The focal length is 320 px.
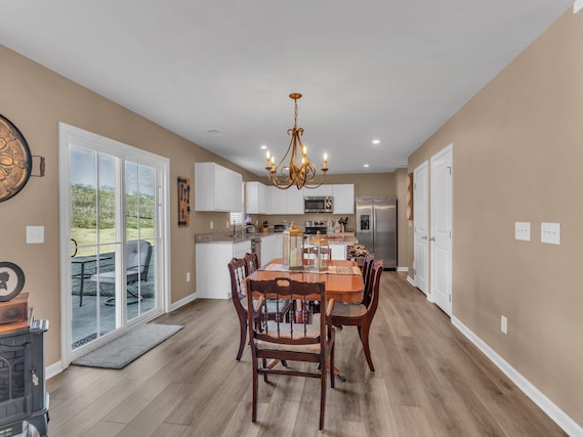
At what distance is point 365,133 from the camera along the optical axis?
4.58 meters

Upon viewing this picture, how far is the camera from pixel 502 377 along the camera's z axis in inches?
99.5

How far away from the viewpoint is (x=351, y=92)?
3093 mm

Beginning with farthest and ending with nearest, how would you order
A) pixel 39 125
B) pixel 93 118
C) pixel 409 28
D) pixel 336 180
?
1. pixel 336 180
2. pixel 93 118
3. pixel 39 125
4. pixel 409 28

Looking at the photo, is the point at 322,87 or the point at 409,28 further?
the point at 322,87

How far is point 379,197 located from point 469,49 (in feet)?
19.7

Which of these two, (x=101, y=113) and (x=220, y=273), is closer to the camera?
(x=101, y=113)

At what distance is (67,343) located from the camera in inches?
106

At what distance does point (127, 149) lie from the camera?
3509 millimetres

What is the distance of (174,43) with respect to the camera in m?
2.22

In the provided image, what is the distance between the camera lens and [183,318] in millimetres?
4033

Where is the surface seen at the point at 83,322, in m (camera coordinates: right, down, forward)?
(-1.99, 1.00, 3.08)

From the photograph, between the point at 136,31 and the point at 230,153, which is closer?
the point at 136,31

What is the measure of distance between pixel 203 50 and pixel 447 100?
8.06ft

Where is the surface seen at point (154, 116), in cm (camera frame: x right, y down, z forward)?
(-161, -120, 376)

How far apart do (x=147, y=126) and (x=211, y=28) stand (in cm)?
220

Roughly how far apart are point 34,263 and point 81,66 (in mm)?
1577

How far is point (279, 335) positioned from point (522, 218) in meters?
1.98

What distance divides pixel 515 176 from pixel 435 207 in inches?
82.4

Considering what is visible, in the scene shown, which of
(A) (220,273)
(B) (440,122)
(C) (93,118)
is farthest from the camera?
(A) (220,273)

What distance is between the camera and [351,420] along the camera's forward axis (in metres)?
2.01

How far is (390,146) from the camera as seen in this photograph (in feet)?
17.7

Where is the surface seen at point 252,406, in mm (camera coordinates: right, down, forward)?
(-247, 1197, 2037)
